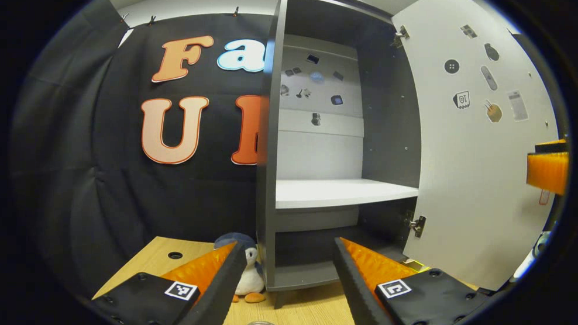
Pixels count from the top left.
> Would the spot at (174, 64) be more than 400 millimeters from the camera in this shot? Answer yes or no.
Yes
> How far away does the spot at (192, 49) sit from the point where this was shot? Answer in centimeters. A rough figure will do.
It's 68 centimeters away.
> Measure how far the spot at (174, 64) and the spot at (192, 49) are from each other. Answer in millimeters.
Looks like 124 millimeters.
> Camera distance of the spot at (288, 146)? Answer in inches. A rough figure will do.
23 inches from the camera.
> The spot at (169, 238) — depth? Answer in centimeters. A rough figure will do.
Depth: 65 centimeters.
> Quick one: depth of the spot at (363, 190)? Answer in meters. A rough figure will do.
0.39 meters or so.
